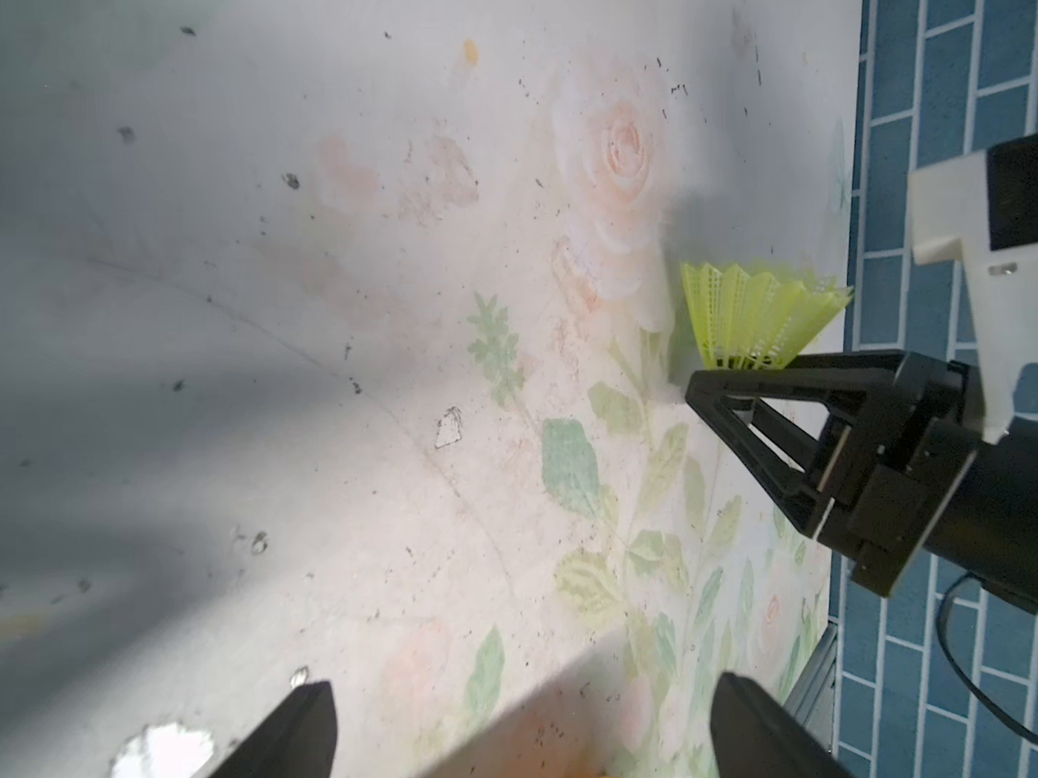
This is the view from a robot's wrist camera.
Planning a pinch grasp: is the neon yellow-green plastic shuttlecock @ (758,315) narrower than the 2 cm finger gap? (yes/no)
no
